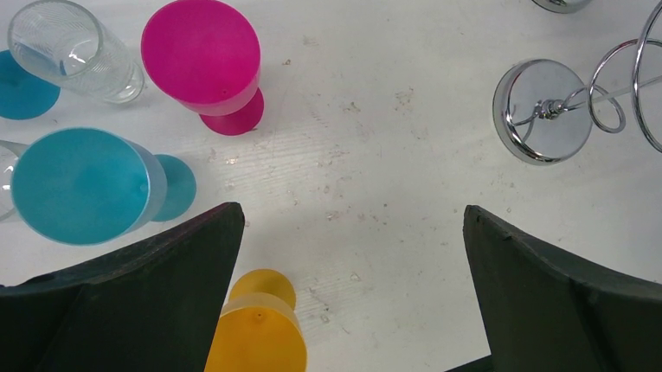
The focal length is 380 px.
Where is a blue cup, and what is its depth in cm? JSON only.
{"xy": [95, 186], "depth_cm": 29.1}
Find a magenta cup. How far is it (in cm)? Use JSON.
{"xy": [200, 47], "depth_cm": 27.8}
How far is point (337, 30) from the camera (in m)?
0.470
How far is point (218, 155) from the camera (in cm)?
43.0
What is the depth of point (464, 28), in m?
0.508
